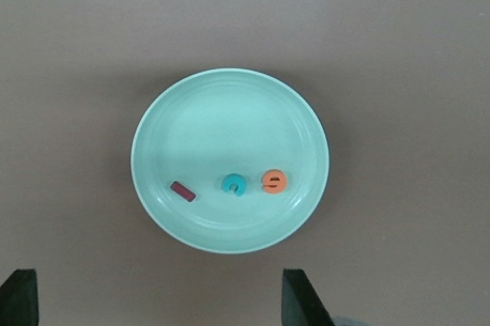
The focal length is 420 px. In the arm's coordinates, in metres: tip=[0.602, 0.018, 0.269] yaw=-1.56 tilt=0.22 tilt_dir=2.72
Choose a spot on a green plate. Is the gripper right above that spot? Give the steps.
Green plate: at (223, 122)
Where the gripper would land: (201, 107)
Offset right in the picture ≈ 0.022 m
Offset up in the picture ≈ -0.016 m
Picture right, in the arm's axes = (cos(yaw), sin(yaw)) = (cos(-1.56), sin(-1.56)) = (0.011, -1.000)
Picture up, in the arm's axes = (-sin(yaw), cos(yaw)) = (1.000, 0.011)
Move = offset right · picture right + offset up · picture up = 0.022 · (0.011, -1.000) + (-0.016) · (1.000, 0.011) = (-0.016, -0.022) m
New position = tip + move = (0.602, 0.018) + (-0.016, -0.022) = (0.586, -0.004) m
Distance to move = √((-0.016)² + (-0.022)²) = 0.027 m
Lined up (within 0.02 m)? 0.027 ≥ 0.02, so no
